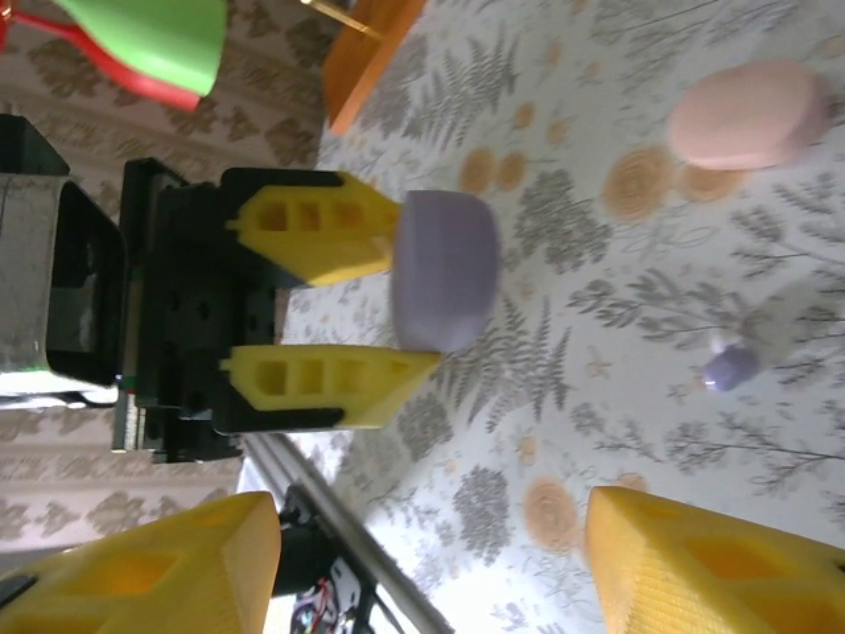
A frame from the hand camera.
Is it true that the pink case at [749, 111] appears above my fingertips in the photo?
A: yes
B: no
A
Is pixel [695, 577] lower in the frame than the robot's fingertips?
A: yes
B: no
A
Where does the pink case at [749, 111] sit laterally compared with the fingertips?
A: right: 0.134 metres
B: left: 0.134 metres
A
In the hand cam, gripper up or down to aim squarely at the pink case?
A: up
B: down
A
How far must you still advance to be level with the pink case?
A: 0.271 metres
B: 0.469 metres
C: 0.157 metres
C
